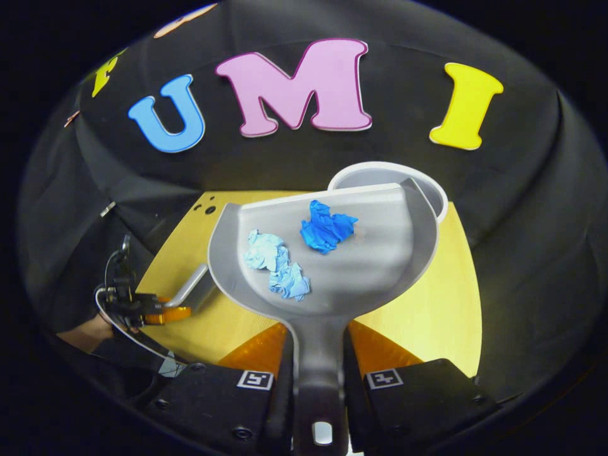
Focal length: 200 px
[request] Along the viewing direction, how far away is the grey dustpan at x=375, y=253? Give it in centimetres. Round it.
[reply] It's about 17 cm away.
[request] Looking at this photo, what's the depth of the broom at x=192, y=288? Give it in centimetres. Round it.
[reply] Somewhere near 34 cm.
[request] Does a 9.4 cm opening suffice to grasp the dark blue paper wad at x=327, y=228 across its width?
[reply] Yes.
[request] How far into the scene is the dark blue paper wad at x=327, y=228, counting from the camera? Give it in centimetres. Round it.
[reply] Approximately 19 cm.
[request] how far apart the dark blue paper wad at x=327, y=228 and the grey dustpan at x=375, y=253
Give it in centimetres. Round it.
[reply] ~5 cm
